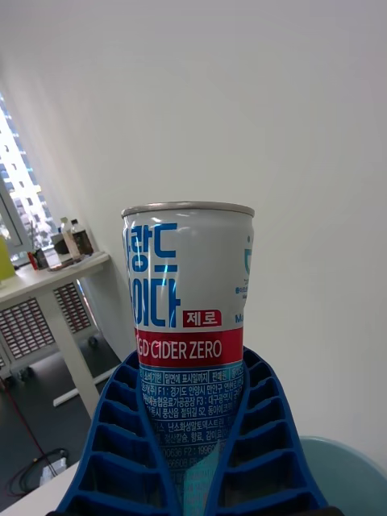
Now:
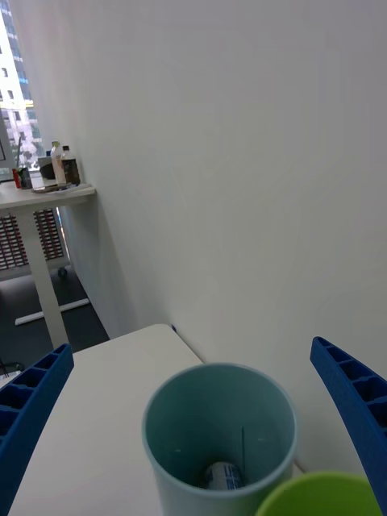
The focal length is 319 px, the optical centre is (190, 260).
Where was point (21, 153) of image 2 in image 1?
[37, 234]
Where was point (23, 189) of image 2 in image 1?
[40, 270]
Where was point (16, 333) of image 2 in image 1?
[55, 415]
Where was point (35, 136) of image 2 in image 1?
[47, 216]
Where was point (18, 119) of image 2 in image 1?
[31, 204]
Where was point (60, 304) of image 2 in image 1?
[93, 376]
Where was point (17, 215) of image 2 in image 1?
[37, 297]
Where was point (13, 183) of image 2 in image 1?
[30, 266]
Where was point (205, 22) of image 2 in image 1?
[183, 72]
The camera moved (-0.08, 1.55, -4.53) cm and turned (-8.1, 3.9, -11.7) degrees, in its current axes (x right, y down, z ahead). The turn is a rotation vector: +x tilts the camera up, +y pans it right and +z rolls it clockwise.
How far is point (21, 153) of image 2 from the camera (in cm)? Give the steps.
Match in image 1: (37, 234)
Lens distortion: small
With the camera's turn undone = (37, 234) rotated by (8.1, -3.9, 11.7) degrees = (18, 151)
Disparity in x = 18 − 21 = -3 px, too small to triangulate
Depth by eye ≈ 303.4 cm
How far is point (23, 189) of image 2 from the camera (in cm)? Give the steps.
Match in image 1: (40, 270)
Lens distortion: small
With the camera's turn undone = (40, 270) rotated by (8.1, -3.9, 11.7) degrees = (16, 190)
Disparity in x = 16 − 23 = -7 px, too small to triangulate
Depth by eye ≈ 151.1 cm
